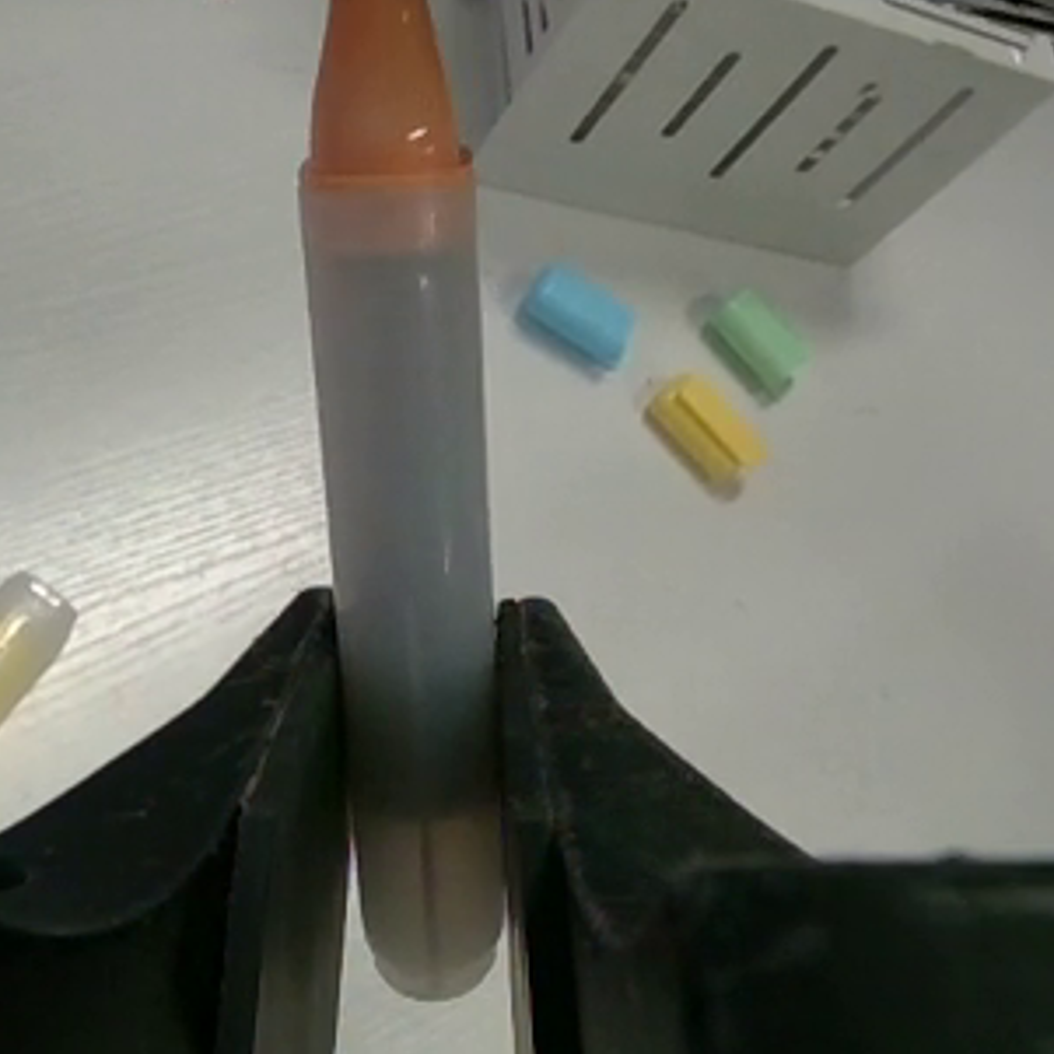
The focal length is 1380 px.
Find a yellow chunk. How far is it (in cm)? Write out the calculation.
Location: (705, 425)
Edge pixels: (663, 385), (748, 478)
Size in pixels = √((748 − 663)² + (478 − 385)²) = 126 px
Physical size ≈ 4.7 cm
Depth = focal length × physical size ÷ size in pixels = 1380 × 4.7 ÷ 126 = 51.5 cm
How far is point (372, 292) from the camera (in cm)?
10.7
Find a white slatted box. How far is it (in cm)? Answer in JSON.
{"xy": [758, 89], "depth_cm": 49.2}
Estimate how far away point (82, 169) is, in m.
0.459
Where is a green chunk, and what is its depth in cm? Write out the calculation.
Location: (758, 341)
Edge pixels: (715, 304), (792, 381)
Size in pixels = √((792 − 715)² + (381 − 304)²) = 109 px
Physical size ≈ 4.3 cm
Depth = focal length × physical size ÷ size in pixels = 1380 × 4.3 ÷ 109 = 54.4 cm
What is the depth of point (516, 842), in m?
0.081
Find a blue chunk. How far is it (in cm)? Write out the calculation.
Location: (576, 320)
Edge pixels: (531, 285), (629, 352)
Size in pixels = √((629 − 531)² + (352 − 285)²) = 119 px
Physical size ≈ 4.4 cm
Depth = focal length × physical size ÷ size in pixels = 1380 × 4.4 ÷ 119 = 51.0 cm
